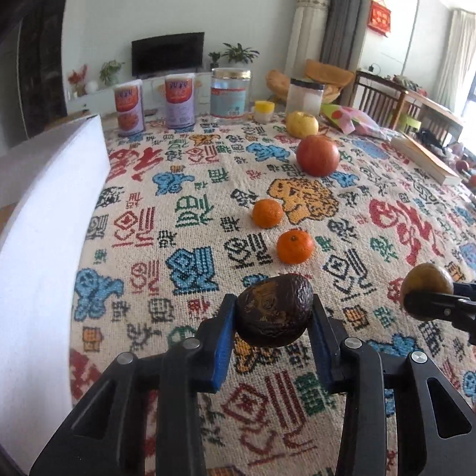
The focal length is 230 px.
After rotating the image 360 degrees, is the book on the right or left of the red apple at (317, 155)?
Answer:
right
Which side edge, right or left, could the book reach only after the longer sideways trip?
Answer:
left
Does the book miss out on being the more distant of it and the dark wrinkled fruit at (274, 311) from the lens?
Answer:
no
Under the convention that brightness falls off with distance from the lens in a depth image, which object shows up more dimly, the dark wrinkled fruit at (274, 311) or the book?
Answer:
the book
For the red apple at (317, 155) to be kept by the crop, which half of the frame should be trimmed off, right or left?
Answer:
left
